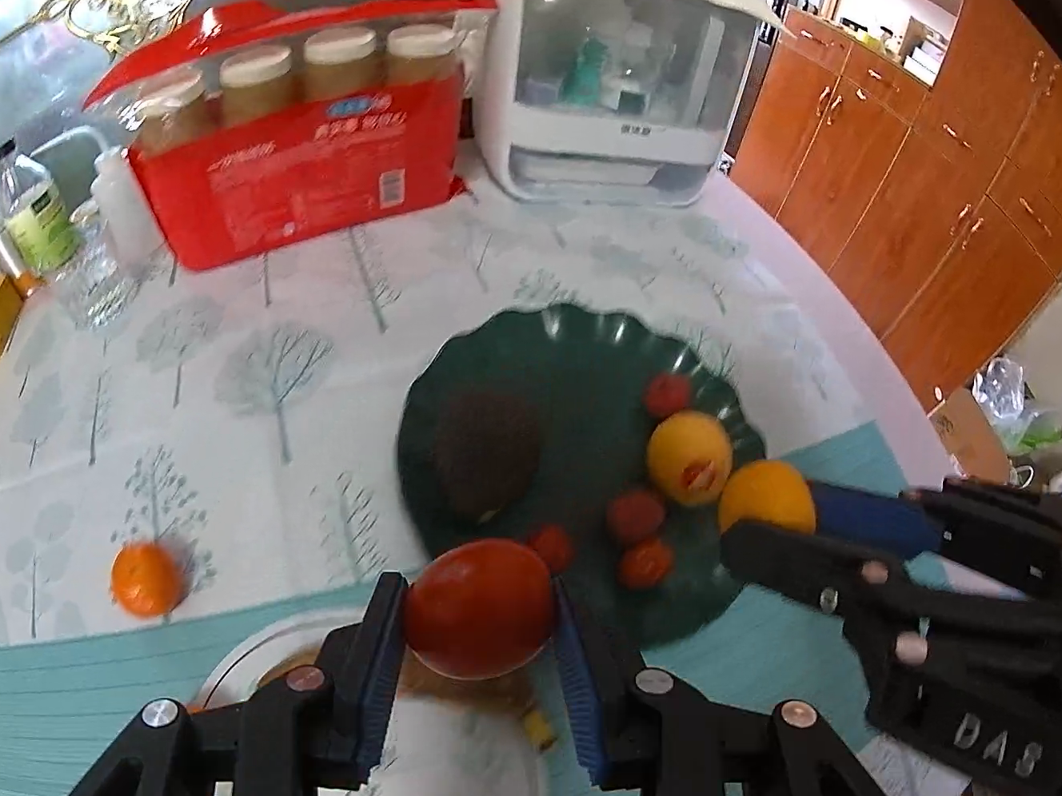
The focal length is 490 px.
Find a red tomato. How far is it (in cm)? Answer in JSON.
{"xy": [481, 609], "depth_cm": 10.1}
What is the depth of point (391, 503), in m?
0.295
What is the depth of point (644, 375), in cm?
33.4
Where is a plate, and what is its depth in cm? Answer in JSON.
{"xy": [583, 368], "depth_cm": 33.6}
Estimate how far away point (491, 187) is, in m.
0.465
